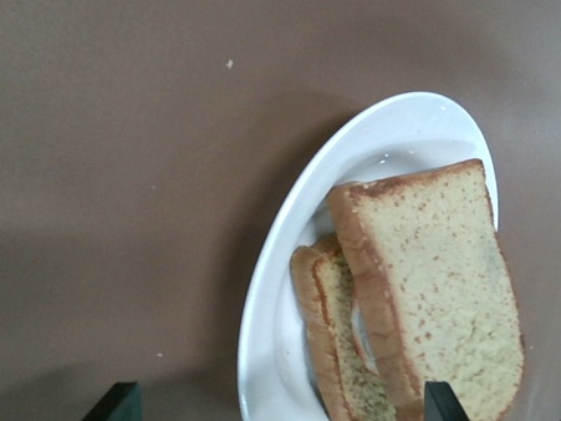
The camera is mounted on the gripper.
### Depth-wise, the point at x=118, y=165 or the plate at x=285, y=405: which comes first?
The point at x=118, y=165.

### What is the direct line distance between the point at x=450, y=224 and the plate at x=285, y=405?
~11.9 centimeters.

### What is the depth value of the point at x=324, y=111?
~23.8 centimeters.

### how about the point at x=450, y=224, is it farther than 34 centimeters from the camera
True or false?
False.

### Say the depth of the point at x=333, y=209.
~21.2 centimeters.

